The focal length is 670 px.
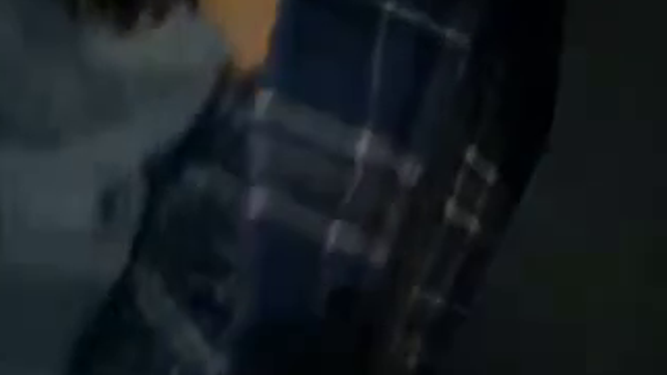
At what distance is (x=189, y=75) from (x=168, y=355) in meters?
0.246

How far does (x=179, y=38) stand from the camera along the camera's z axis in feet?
2.019

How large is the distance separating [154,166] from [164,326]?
140 millimetres

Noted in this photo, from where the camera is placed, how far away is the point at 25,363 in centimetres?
47.1

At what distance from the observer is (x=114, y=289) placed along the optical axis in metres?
0.543

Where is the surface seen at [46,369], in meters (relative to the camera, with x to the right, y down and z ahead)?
(-0.208, 0.132, 0.489)

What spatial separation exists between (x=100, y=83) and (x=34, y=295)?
18.1cm

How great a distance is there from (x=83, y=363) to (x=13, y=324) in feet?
0.243

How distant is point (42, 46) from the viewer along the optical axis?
1.638 feet

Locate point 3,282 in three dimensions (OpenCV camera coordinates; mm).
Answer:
(-227, 66, 466)

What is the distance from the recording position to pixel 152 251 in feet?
1.844

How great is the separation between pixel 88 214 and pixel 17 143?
73 millimetres

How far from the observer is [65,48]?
20.69 inches

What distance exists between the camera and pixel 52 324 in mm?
498

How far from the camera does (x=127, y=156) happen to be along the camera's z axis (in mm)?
560

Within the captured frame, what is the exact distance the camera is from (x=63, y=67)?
52.3 cm

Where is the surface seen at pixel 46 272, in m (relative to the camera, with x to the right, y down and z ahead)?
(-0.210, 0.062, 0.496)
